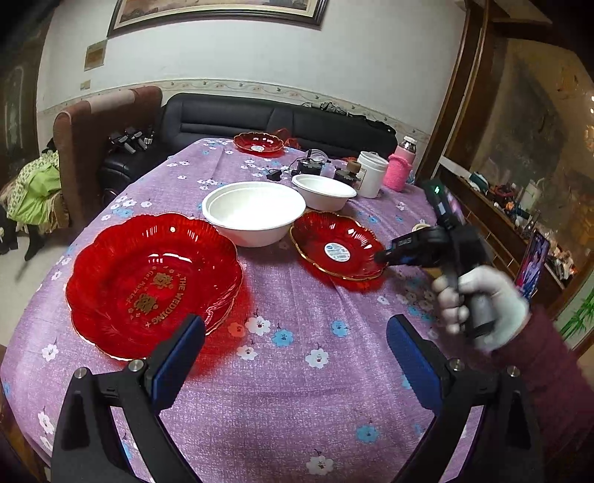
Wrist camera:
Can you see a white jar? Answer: Yep.
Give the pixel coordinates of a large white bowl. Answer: (256, 211)
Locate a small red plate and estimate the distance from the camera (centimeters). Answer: (338, 253), 36.9 cm
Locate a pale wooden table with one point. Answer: I'd need a view that shows the pale wooden table, and this one doesn't.
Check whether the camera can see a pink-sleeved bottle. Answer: Yep.
